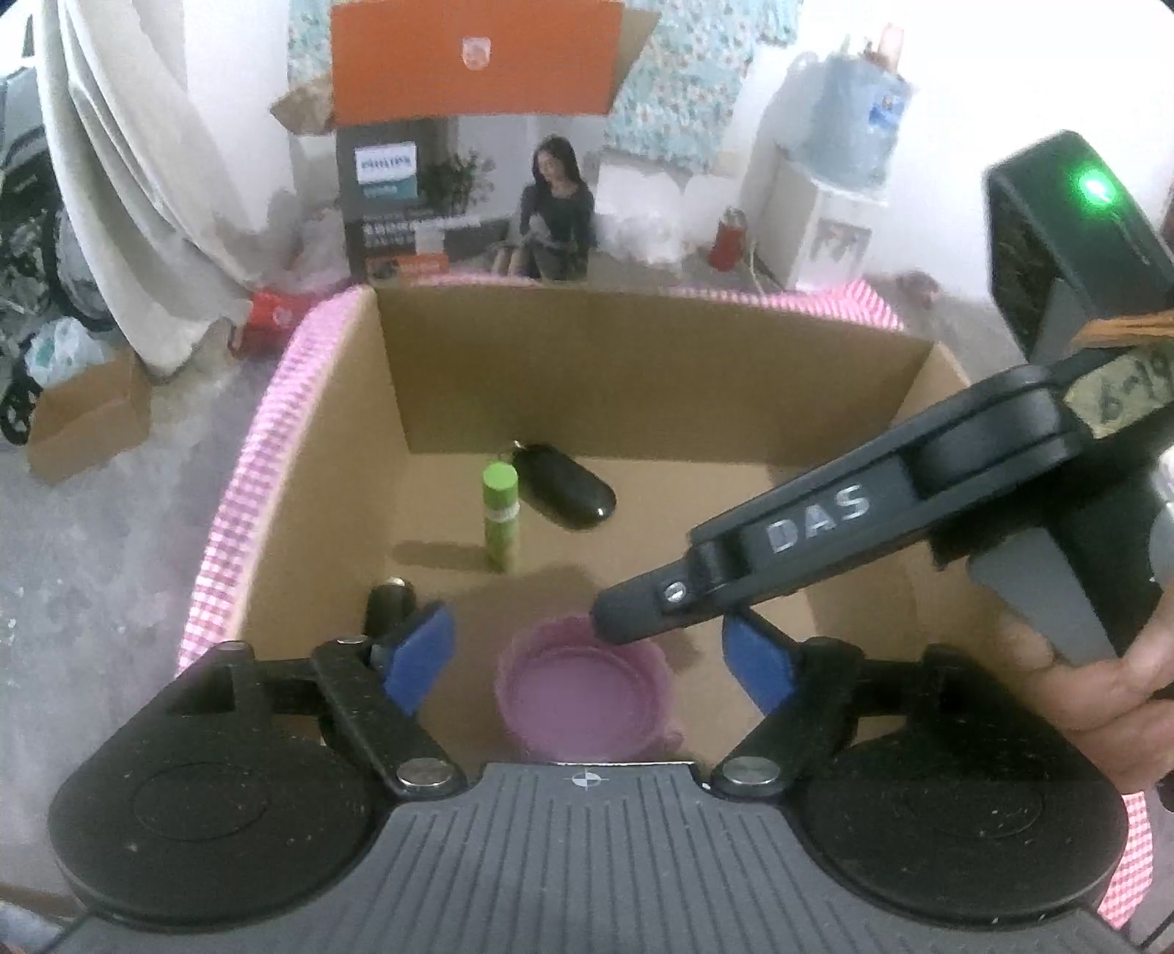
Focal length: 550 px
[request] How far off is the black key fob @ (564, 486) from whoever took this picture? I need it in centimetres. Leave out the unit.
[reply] 28.6
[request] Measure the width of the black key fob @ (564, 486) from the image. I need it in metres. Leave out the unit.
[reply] 0.033
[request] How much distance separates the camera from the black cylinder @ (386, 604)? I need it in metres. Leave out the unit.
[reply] 0.222
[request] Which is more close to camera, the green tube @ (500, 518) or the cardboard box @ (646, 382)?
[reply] green tube
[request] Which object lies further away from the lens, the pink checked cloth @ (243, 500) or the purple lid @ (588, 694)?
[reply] pink checked cloth
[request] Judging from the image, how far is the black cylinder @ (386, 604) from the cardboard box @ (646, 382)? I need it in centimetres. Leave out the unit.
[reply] 16.7
